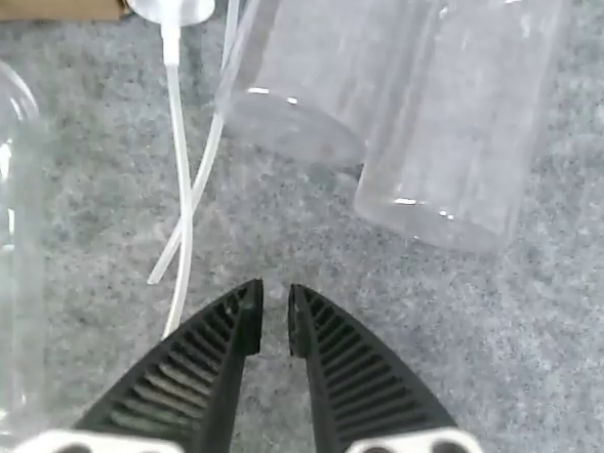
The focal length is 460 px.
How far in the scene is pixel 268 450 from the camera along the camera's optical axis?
0.442 feet

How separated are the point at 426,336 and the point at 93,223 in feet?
0.341

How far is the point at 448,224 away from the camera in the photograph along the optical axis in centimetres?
14.6

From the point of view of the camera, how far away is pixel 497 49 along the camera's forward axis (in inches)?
6.01

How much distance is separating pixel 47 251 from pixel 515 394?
0.146 m

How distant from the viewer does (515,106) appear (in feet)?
0.498

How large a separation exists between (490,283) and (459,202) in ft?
0.090

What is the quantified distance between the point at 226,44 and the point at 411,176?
7.0cm

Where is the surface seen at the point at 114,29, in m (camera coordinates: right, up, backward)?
(-0.055, 0.058, -0.138)

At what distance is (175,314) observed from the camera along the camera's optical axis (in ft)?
0.439

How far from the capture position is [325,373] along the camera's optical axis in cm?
9.5

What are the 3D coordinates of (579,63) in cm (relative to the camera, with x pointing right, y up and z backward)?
(9.5, 5.6, -15.7)

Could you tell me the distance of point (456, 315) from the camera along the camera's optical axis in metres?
0.144

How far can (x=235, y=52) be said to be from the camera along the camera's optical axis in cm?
14.1

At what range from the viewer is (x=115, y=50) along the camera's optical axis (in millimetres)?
137

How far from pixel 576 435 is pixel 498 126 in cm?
10.2

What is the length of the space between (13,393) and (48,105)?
3.17 inches

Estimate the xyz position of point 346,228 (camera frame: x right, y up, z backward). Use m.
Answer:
(0.014, 0.000, -0.142)
